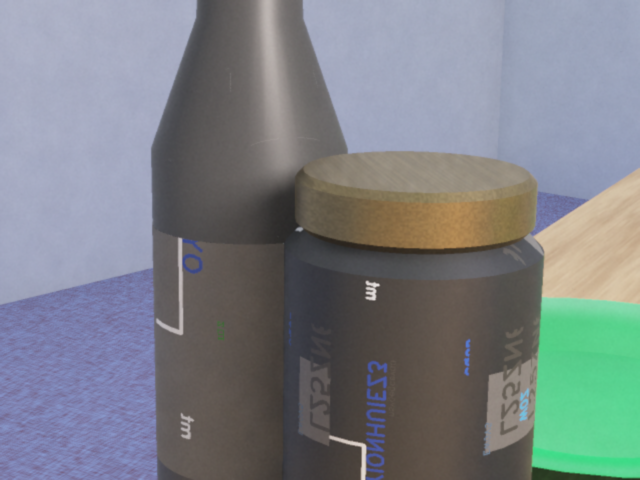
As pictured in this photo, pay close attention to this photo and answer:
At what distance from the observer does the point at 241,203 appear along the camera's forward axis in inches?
13.73

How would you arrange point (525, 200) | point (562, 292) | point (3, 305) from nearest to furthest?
1. point (525, 200)
2. point (562, 292)
3. point (3, 305)

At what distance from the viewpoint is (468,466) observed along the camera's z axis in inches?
11.95

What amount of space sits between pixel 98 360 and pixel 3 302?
0.51m

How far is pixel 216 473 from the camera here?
0.37m

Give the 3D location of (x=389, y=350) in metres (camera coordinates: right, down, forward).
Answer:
(0.017, 0.026, 0.295)

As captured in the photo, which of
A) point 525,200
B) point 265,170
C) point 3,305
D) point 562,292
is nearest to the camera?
point 525,200

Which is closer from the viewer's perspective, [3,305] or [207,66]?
[207,66]

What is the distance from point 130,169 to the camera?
3291 mm

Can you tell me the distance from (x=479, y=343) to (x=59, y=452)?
6.516 feet

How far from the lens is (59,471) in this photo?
6.917 feet

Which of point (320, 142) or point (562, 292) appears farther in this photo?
point (562, 292)

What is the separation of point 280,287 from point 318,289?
56 millimetres

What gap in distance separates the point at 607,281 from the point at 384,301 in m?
0.48

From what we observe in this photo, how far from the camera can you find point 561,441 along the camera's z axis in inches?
19.57

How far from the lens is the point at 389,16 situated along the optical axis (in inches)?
157.47

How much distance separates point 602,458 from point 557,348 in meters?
0.14

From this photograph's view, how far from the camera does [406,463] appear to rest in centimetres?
30.1

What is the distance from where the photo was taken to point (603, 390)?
1.819 feet

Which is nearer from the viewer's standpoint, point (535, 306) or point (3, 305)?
point (535, 306)

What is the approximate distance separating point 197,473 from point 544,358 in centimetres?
26.7

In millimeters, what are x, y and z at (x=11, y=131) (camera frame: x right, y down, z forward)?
(-751, -264, 2990)

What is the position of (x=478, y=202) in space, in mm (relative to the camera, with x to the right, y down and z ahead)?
(38, -9, 291)
